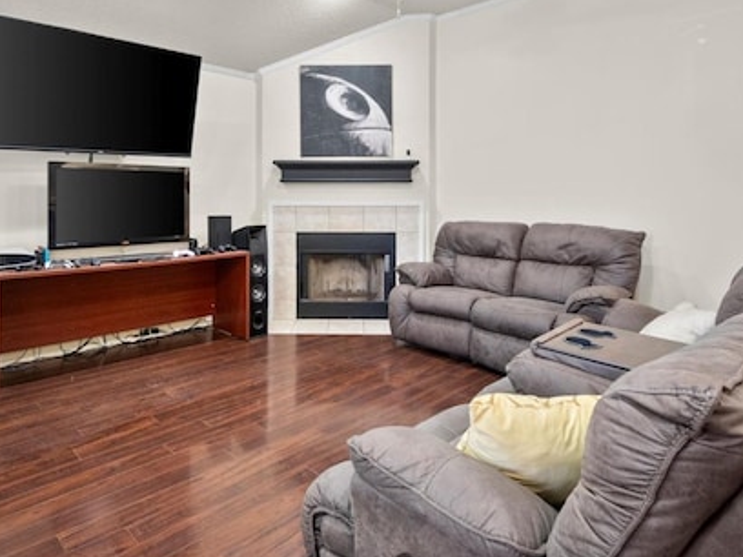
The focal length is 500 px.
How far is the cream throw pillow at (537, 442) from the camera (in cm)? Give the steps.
Endpoints: (455, 446), (585, 446)
Actual size ~ 29.0 cm
Apparent size = 585 - 455 = 130 px
Depth = focal length * actual size / apparent size = 500 * 29.0 / 130 = 111.5 cm
